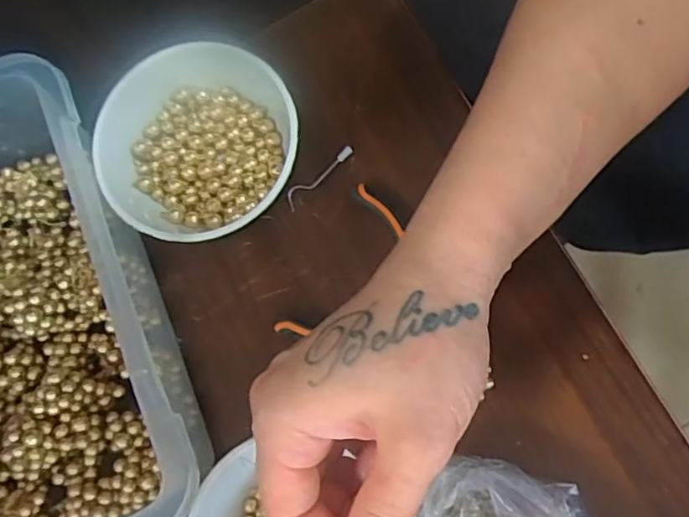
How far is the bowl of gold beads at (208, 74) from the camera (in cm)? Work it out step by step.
Opposite edges: (92, 139), (299, 139)
True size ≈ 12.1 cm
Apparent size = 299 − 92 = 207 px
Focal length ≈ 600 px
Distance = focal length × true size ÷ apparent size = 600 × 12.1 ÷ 207 = 35.1 cm
